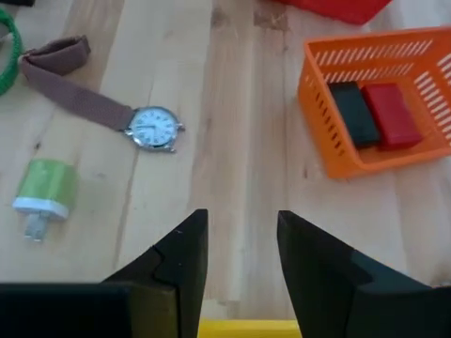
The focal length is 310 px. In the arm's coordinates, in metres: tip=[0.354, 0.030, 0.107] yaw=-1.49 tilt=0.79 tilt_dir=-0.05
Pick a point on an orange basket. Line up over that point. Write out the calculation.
Orange basket: at (426, 60)
Where the gripper would land: (206, 265)
Offset right in the picture: about 0.201 m
Offset up in the picture: about 0.185 m
Picture right, in the arm's axes = (cos(yaw), sin(yaw)) = (cos(-1.49), sin(-1.49)) = (0.081, -0.997)
Picture up, in the arm's axes = (-sin(yaw), cos(yaw)) = (0.997, 0.081)
Move = offset right * picture right + offset up * picture up = 0.201 * (0.081, -0.997) + 0.185 * (0.997, 0.081) = (0.201, -0.185) m
New position = tip + move = (0.354, 0.030) + (0.201, -0.185) = (0.555, -0.155) m
Distance to move = sqrt(0.201^2 + (-0.185)^2) = 0.273 m
Already lined up (within 0.02 m)? 0.273 >= 0.02, so no
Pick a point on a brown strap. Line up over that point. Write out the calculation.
Brown strap: at (50, 61)
Where the gripper would land: (206, 265)
Offset right in the picture: about -0.131 m
Offset up in the picture: about 0.150 m
Picture right, in the arm's axes = (cos(yaw), sin(yaw)) = (cos(-1.49), sin(-1.49)) = (0.081, -0.997)
Picture up, in the arm's axes = (-sin(yaw), cos(yaw)) = (0.997, 0.081)
Move = offset right * picture right + offset up * picture up = -0.131 * (0.081, -0.997) + 0.150 * (0.997, 0.081) = (0.139, 0.143) m
New position = tip + move = (0.354, 0.030) + (0.139, 0.143) = (0.493, 0.173) m
Distance to move = sqrt(0.139^2 + 0.143^2) = 0.199 m
Already lined up (within 0.02 m)? 0.199 >= 0.02, so no
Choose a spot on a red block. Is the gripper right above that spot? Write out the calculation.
Red block: at (400, 135)
Where the gripper would land: (206, 265)
Offset right in the picture: about 0.162 m
Offset up in the picture: about 0.107 m
Picture right, in the arm's axes = (cos(yaw), sin(yaw)) = (cos(-1.49), sin(-1.49)) = (0.081, -0.997)
Picture up, in the arm's axes = (-sin(yaw), cos(yaw)) = (0.997, 0.081)
Move = offset right * picture right + offset up * picture up = 0.162 * (0.081, -0.997) + 0.107 * (0.997, 0.081) = (0.120, -0.153) m
New position = tip + move = (0.354, 0.030) + (0.120, -0.153) = (0.474, -0.123) m
Distance to move = sqrt(0.120^2 + (-0.153)^2) = 0.194 m
Lined up (within 0.02 m)? 0.194 >= 0.02, so no
